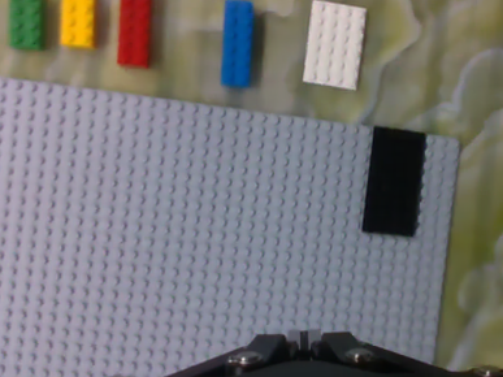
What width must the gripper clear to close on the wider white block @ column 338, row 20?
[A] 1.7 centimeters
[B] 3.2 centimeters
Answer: [B]
